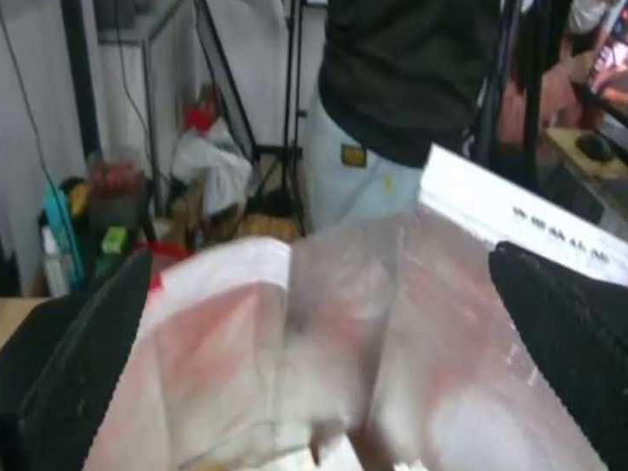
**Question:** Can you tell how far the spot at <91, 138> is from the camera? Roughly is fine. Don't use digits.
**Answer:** one hundred nineteen centimetres

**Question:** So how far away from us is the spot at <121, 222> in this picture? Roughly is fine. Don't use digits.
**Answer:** one hundred twelve centimetres

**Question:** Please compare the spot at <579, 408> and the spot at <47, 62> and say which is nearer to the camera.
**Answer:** the spot at <579, 408>

